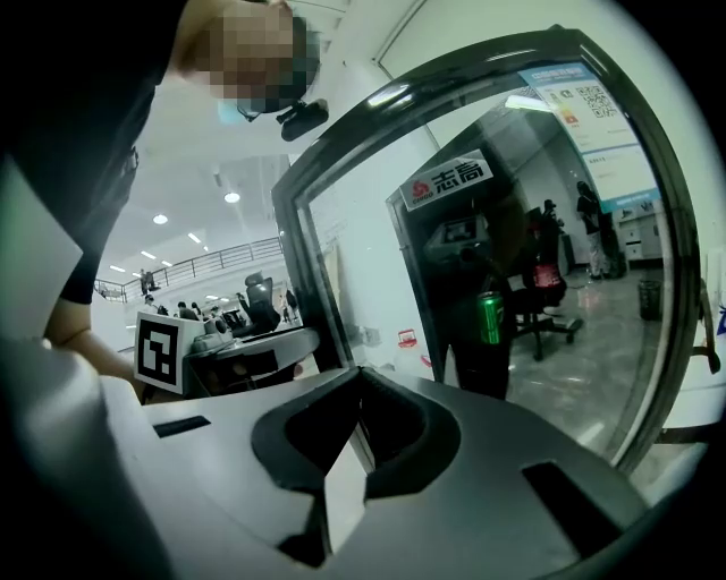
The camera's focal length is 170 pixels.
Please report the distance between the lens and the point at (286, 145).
~1.59 metres
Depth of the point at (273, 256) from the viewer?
~6.71 metres
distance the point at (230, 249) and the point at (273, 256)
~1.83 metres
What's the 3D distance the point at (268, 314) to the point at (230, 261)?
~6.02 metres
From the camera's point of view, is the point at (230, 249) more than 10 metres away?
nope
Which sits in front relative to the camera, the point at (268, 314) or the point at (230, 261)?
the point at (268, 314)
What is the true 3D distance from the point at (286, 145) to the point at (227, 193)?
~5.19 metres
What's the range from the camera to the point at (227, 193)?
~4.64 metres
